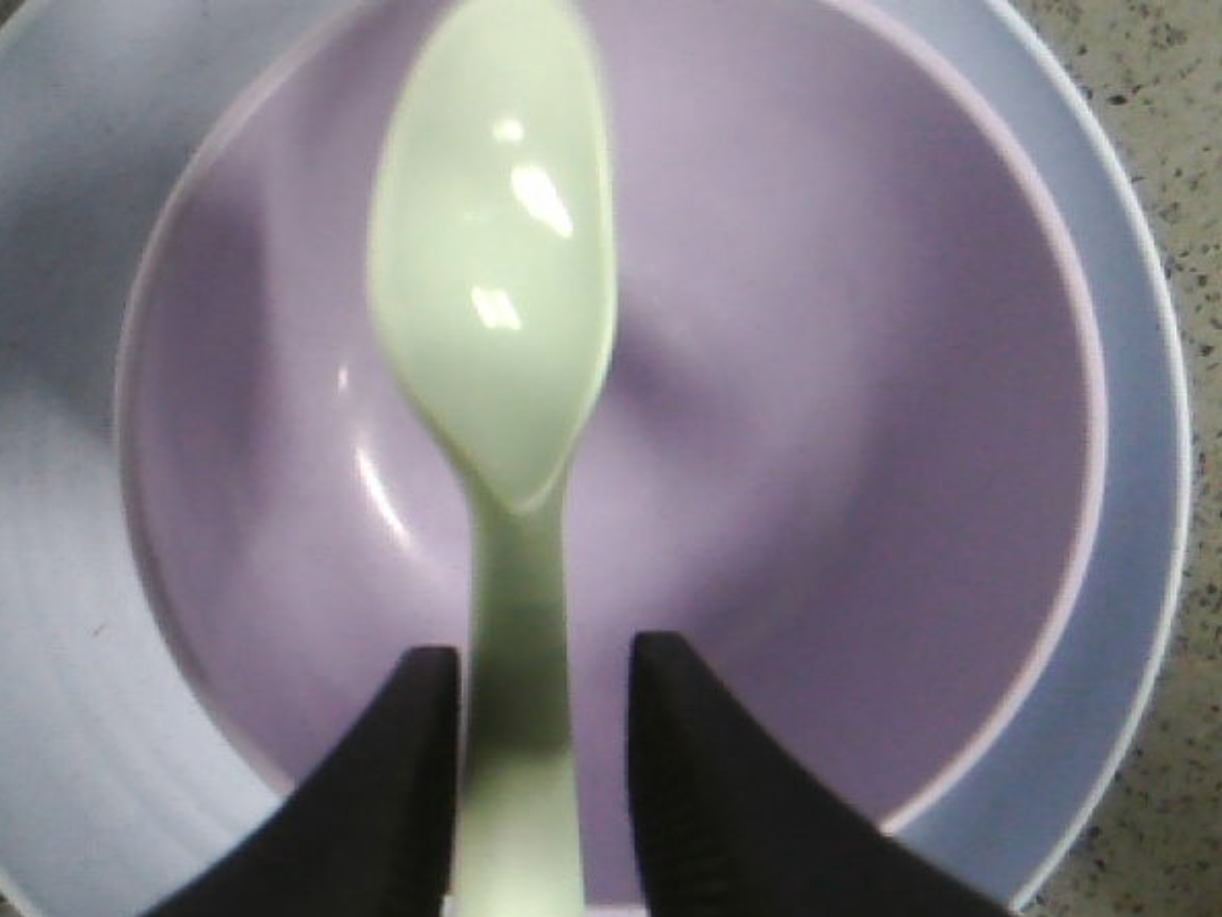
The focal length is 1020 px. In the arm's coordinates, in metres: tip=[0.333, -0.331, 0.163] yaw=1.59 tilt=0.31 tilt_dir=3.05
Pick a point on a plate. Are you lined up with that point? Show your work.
Plate: at (89, 782)
Going straight down, the gripper lands at: (545, 706)
Gap right in the image ≈ -0.078 m
Gap up in the image ≈ -0.035 m
Image right, in the arm's axes = (cos(yaw), sin(yaw)) = (cos(1.59), sin(1.59)) = (-0.019, 1.000)
Image up, in the arm's axes = (-sin(yaw), cos(yaw)) = (-1.000, -0.019)
Move = gap right × image right + gap up × image up = -0.078 × (-0.019, 1.000) + (-0.035) × (-1.000, -0.019) = (0.036, -0.077) m
Target = tip + move = (0.333, -0.331) + (0.036, -0.077) = (0.369, -0.408) m
Distance to move = √(0.036² + (-0.077)²) = 0.085 m
Lined up (within 0.02 m)? 0.085 ≥ 0.02, so no
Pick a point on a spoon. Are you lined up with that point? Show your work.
Spoon: at (491, 211)
Going straight down, the gripper lands at: (545, 706)
Gap right in the image ≈ -0.007 m
Gap up in the image ≈ 0.059 m
Image right, in the arm's axes = (cos(yaw), sin(yaw)) = (cos(1.59), sin(1.59)) = (-0.019, 1.000)
Image up, in the arm's axes = (-sin(yaw), cos(yaw)) = (-1.000, -0.019)
Move = gap right × image right + gap up × image up = -0.007 × (-0.019, 1.000) + 0.059 × (-1.000, -0.019) = (-0.059, -0.008) m
Target = tip + move = (0.333, -0.331) + (-0.059, -0.008) = (0.274, -0.339) m
Distance to move = √((-0.059)² + (-0.008)²) = 0.060 m
Lined up (within 0.02 m)? 0.060 ≥ 0.02, so no
